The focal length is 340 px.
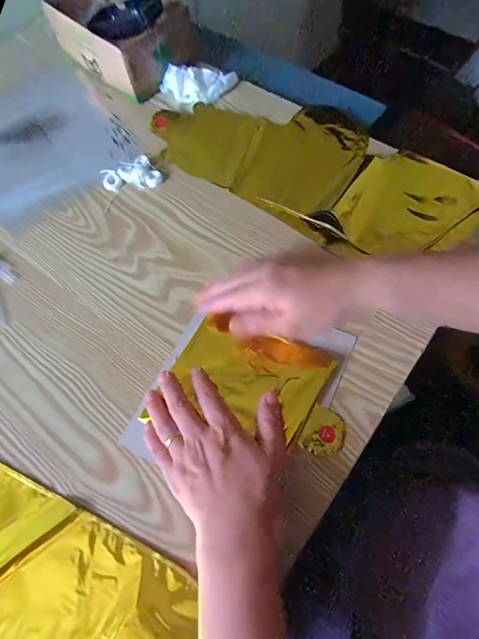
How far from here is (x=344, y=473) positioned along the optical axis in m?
0.288

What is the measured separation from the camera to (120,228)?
425 mm

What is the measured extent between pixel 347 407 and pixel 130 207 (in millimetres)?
350

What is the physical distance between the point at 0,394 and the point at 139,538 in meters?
0.202

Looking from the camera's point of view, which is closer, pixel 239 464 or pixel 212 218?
pixel 239 464

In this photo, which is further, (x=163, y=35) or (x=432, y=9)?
(x=163, y=35)

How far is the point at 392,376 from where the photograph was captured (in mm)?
319

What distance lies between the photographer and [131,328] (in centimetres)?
36.8

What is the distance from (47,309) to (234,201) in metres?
0.250

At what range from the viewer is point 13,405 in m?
0.340

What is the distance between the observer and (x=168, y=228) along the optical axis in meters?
0.419

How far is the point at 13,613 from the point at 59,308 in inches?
10.85

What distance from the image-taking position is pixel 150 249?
0.408 meters

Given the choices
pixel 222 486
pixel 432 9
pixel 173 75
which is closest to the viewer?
pixel 222 486

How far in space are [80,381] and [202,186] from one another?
10.90 inches

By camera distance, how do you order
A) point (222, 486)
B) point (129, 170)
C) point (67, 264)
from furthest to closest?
point (129, 170) → point (67, 264) → point (222, 486)

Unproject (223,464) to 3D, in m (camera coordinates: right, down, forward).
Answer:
(-0.012, 0.113, 0.257)

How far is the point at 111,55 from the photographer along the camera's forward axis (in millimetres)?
476

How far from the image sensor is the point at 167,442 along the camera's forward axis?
0.286 metres

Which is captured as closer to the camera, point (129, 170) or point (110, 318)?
point (110, 318)

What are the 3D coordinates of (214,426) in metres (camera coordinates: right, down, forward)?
(-0.021, 0.090, 0.279)

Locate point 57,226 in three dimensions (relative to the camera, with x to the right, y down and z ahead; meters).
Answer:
(-0.224, -0.113, 0.431)

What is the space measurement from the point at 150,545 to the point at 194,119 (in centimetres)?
51.1
